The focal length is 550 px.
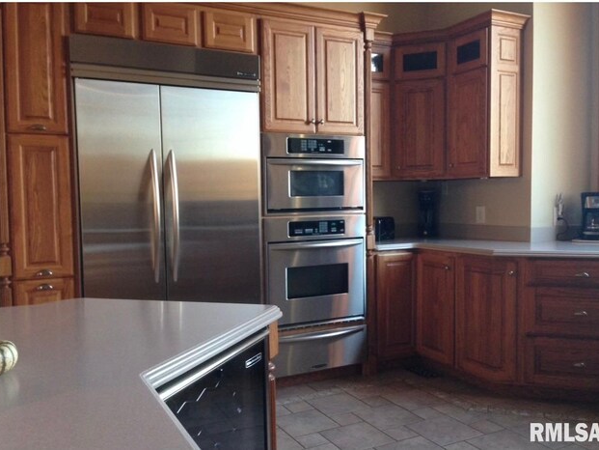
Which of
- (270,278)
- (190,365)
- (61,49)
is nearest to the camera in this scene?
(190,365)

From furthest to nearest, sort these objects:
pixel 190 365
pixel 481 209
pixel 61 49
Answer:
pixel 481 209 → pixel 61 49 → pixel 190 365

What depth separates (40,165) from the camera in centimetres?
274

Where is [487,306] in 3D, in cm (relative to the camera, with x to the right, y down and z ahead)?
(111, 48, 325)

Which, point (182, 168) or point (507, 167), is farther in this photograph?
point (507, 167)

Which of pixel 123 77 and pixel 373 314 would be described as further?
pixel 373 314

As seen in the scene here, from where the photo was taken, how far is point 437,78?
3.84 m

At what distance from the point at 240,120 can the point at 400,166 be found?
1.34m

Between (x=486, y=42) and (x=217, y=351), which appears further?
(x=486, y=42)

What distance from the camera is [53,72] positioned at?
9.02 ft

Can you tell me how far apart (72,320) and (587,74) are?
363 centimetres

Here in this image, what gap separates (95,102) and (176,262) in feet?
3.04

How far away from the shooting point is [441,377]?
358 centimetres

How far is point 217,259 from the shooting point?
3.14 meters

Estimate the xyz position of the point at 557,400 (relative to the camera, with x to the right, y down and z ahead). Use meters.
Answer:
(1.47, 1.00, 3.13)

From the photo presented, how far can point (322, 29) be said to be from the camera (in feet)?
11.2

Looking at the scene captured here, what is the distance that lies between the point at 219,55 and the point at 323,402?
206 centimetres

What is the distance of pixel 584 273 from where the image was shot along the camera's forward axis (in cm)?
298

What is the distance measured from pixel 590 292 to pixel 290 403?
177cm

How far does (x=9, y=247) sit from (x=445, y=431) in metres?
2.33

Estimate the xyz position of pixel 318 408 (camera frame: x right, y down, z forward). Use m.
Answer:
(0.11, 1.03, 3.08)

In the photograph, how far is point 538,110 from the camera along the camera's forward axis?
141 inches

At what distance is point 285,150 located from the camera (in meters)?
3.33
